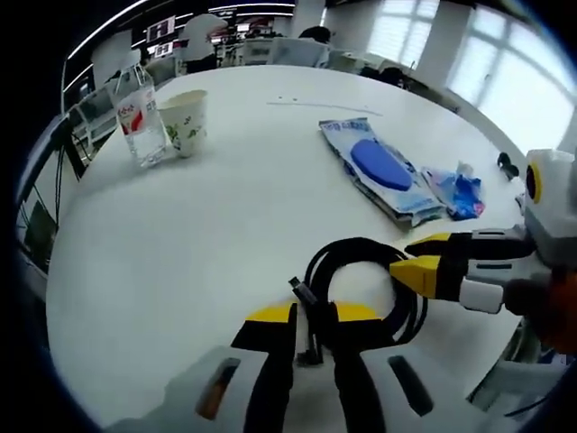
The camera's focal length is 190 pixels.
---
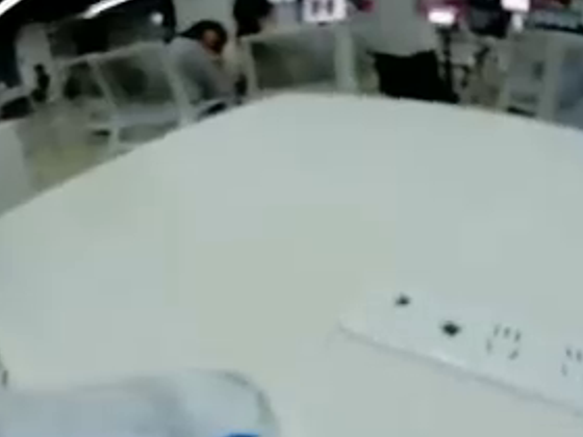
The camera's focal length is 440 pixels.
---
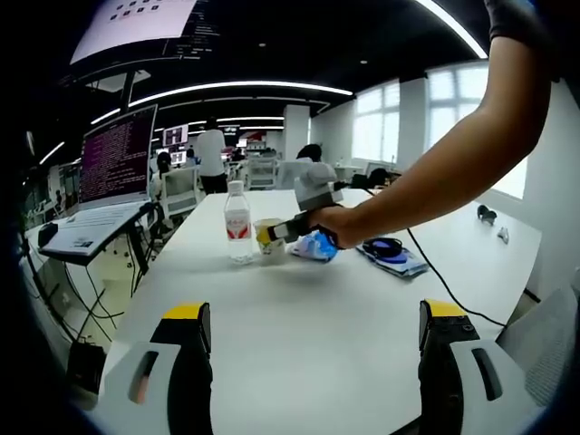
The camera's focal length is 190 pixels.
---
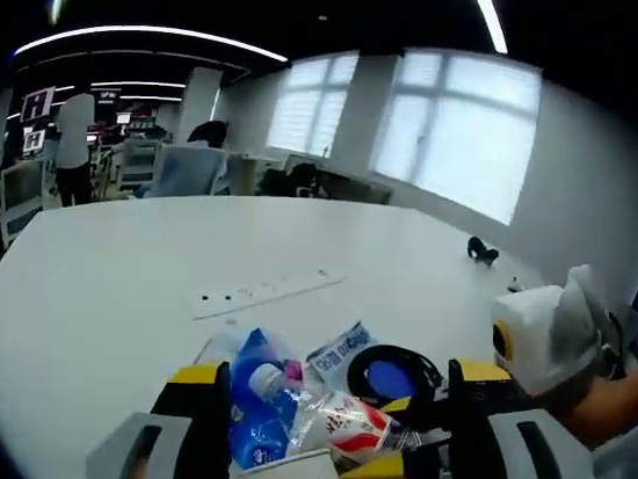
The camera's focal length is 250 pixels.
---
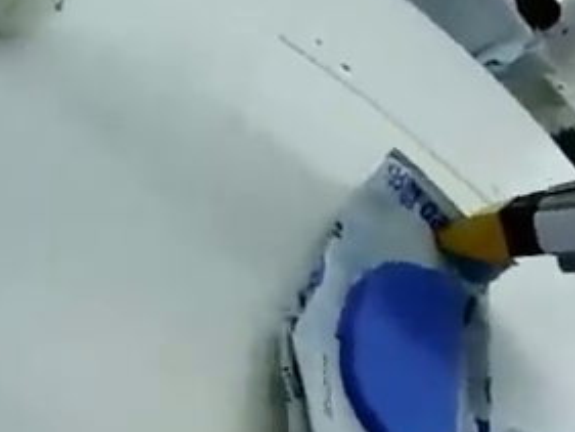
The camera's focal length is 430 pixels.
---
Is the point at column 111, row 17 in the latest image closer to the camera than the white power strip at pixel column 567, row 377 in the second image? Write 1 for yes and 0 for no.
0
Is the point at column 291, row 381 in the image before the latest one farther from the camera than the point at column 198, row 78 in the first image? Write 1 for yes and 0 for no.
0
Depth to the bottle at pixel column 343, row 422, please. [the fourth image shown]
0.133 m
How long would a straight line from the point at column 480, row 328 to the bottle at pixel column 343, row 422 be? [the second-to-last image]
0.402 m
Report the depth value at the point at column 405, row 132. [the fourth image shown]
2.461 m
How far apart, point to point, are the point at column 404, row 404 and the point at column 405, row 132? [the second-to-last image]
2.810 m
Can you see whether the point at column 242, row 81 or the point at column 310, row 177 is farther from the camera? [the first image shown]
The point at column 242, row 81
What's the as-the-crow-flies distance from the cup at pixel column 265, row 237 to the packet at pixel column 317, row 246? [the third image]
0.126 m
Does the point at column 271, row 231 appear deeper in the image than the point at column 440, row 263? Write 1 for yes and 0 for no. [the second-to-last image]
0
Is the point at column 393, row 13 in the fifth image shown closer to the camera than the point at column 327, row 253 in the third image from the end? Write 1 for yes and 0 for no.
0
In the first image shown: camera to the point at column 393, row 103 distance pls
0.530 m
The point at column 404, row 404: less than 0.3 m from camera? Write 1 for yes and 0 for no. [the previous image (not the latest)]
1
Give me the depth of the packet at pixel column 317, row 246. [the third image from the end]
0.435 m
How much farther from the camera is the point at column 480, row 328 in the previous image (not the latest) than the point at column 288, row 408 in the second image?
0.212 m
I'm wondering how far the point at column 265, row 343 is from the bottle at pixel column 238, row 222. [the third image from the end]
0.231 m
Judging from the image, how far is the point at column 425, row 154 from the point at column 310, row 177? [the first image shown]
0.281 m
